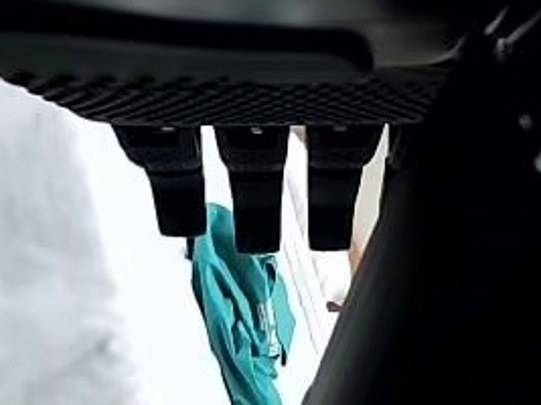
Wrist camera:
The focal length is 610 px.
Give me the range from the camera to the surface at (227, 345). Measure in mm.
about 612 millimeters

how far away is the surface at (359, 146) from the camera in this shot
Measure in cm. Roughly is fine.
about 14 centimeters

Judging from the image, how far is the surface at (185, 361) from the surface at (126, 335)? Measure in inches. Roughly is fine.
about 2 inches

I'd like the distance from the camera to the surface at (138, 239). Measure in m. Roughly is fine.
about 0.53 meters

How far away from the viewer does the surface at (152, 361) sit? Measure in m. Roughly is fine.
about 0.50 meters

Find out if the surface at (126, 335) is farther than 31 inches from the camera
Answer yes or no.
no

